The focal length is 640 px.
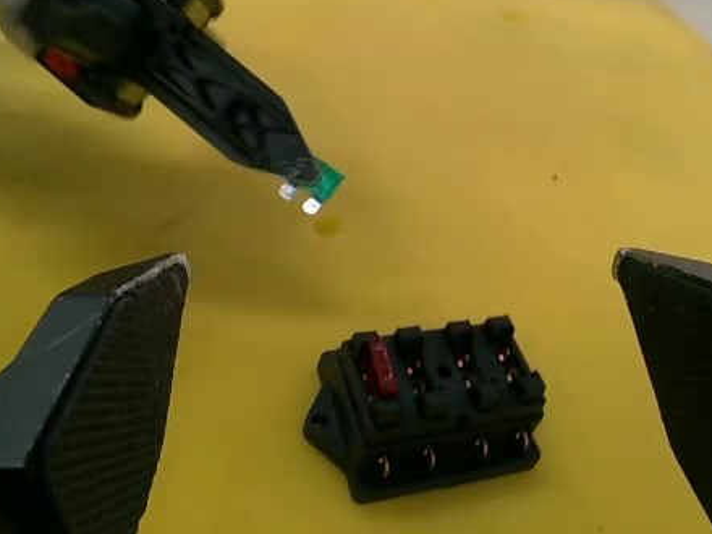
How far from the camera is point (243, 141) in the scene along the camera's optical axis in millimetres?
221

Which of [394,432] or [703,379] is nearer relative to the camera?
[703,379]

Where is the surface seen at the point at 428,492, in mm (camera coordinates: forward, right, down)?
(204, 23, 71)

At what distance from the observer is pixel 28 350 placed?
0.221 feet

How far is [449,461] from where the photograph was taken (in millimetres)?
201

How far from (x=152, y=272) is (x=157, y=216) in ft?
0.612

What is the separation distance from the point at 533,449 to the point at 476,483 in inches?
0.86

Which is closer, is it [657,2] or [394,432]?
[394,432]

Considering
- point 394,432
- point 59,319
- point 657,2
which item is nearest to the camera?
point 59,319

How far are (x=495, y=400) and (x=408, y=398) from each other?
1.04 inches

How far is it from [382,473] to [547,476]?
6.0 centimetres

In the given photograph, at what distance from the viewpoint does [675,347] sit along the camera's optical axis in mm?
88

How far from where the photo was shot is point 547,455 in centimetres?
22.0

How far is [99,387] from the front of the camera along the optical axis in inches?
2.70

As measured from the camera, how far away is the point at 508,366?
0.213 metres

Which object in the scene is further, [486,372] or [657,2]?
[657,2]

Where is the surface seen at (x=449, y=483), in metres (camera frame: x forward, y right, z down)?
(0.202, 0.029, 0.067)

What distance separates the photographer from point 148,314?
0.276 ft

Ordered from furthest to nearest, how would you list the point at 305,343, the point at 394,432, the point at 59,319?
1. the point at 305,343
2. the point at 394,432
3. the point at 59,319

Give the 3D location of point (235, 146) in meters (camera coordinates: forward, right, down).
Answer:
(0.222, -0.042, -0.043)

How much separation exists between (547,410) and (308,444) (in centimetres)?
8.8

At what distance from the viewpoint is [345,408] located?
7.76 inches
